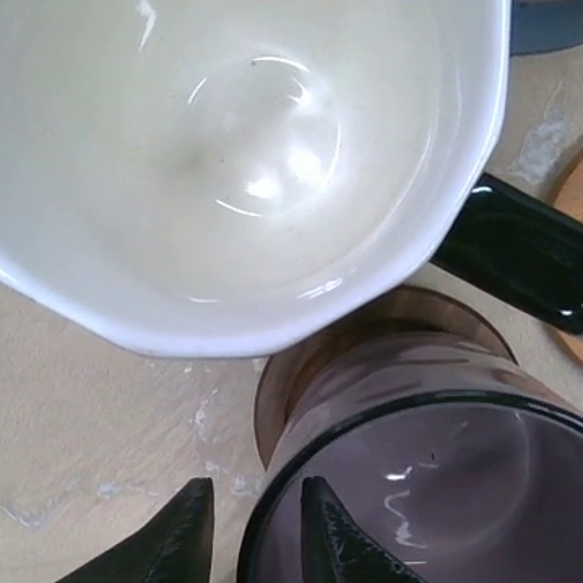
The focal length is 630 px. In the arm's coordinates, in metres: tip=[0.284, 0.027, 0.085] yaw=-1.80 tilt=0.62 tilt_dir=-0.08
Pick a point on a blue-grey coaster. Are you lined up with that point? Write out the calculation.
Blue-grey coaster: at (556, 25)
Going straight down, the gripper lands at: (257, 493)
Offset right in the image ~ 0.077 m
Offset up in the image ~ 0.119 m
Image right, in the arm's axes = (cos(yaw), sin(yaw)) = (cos(-1.80), sin(-1.80)) = (-0.227, -0.974)
Image up, in the arm's axes = (-sin(yaw), cos(yaw)) = (0.974, -0.227)
Move = offset right * image right + offset up * image up = 0.077 * (-0.227, -0.974) + 0.119 * (0.974, -0.227) = (0.098, -0.102) m
New position = tip + move = (0.284, 0.027) + (0.098, -0.102) = (0.382, -0.075) m
Length of the move = sqrt(0.098**2 + (-0.102)**2) = 0.141 m
Lined up (within 0.02 m)? 0.141 >= 0.02, so no
